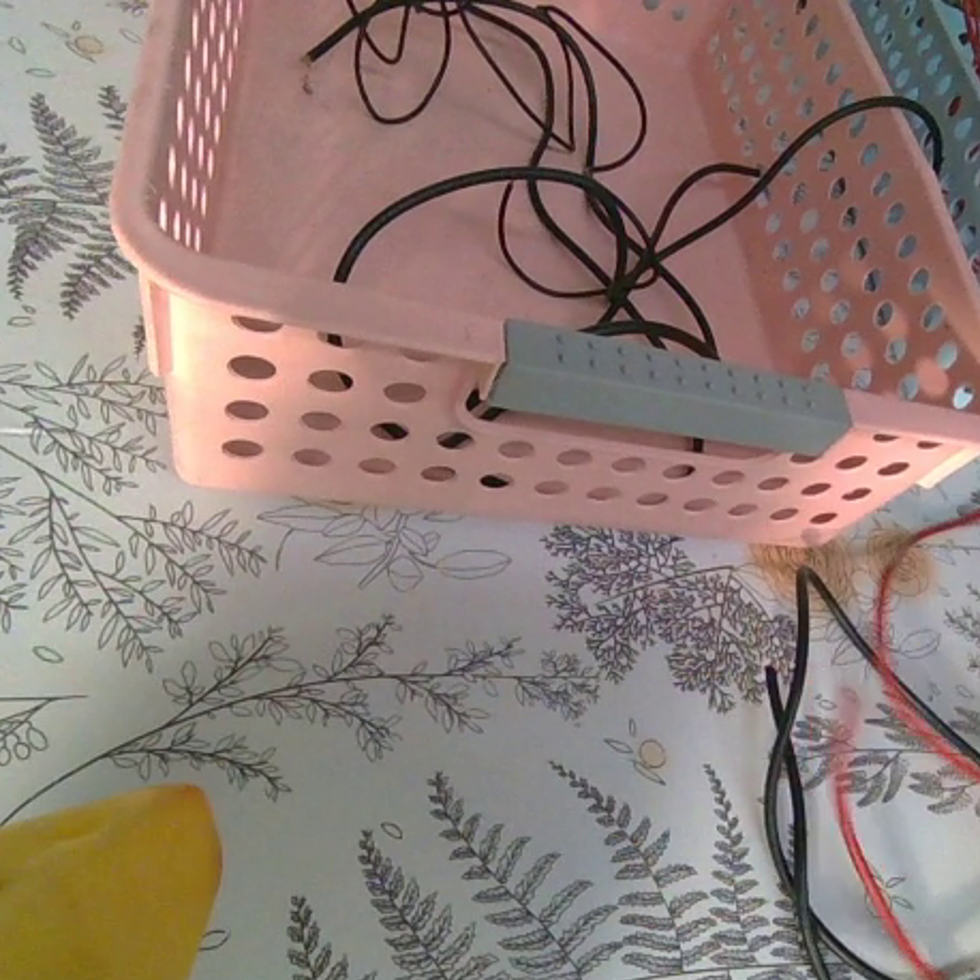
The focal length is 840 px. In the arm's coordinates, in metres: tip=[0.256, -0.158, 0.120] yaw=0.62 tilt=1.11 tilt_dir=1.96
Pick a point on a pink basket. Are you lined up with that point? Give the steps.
Pink basket: pixel (253, 170)
Going straight down, the gripper lands at: (415, 944)
Error right in the picture: about -0.081 m
Error up in the picture: about 0.207 m
Picture right, in the arm's axes = (cos(yaw), sin(yaw)) = (cos(0.62), sin(0.62)) = (0.814, 0.581)
Picture up, in the arm's axes = (-sin(yaw), cos(yaw)) = (-0.581, 0.814)
Move = error right * picture right + error up * picture up = -0.081 * (0.814, 0.581) + 0.207 * (-0.581, 0.814) = (-0.186, 0.121) m
Target = tip + move = (0.256, -0.158) + (-0.186, 0.121) = (0.070, -0.037) m
Length of the move = sqrt((-0.186)^2 + 0.121^2) = 0.222 m
Lined up (within 0.02 m)? 0.222 >= 0.02, so no
